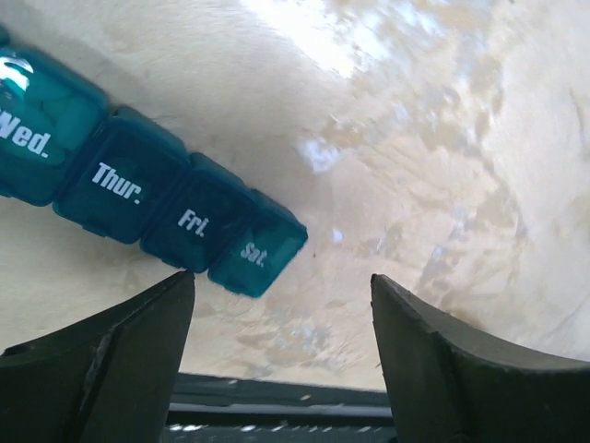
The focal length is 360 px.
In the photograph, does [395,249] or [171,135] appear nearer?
[171,135]

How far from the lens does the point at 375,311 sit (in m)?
0.143

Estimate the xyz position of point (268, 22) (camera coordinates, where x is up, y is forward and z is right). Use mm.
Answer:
(72, 128, -12)

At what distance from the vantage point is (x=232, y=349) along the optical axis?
0.668 ft

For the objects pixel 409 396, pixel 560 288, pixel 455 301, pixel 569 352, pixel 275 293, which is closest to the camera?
pixel 409 396

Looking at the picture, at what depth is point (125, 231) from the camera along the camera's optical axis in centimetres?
12.4

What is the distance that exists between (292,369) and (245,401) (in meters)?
0.045

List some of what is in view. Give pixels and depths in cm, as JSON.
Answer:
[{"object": "teal-blue pill organiser", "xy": [152, 198], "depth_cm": 12.3}]

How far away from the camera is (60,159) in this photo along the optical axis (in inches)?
4.20

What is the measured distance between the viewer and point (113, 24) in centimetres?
11.2

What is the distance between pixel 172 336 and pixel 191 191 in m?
0.051

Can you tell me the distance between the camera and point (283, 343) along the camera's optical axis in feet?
0.708

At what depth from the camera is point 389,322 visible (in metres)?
0.121

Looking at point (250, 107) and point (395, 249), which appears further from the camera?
point (395, 249)

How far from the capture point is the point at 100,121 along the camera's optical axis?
0.108 metres

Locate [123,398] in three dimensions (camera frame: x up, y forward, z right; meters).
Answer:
(-0.044, 0.089, -0.044)

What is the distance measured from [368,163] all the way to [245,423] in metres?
0.191

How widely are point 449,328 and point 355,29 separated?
11.4 cm
